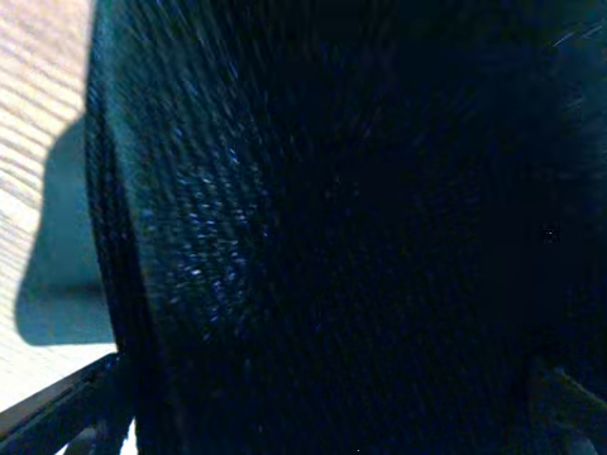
(1) Say whether the arm needs to shift left or right to align with the black garment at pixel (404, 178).
Solution: right
(2) How much distance separates the camera from the black garment (centimetres)?
Solution: around 9.8 centimetres
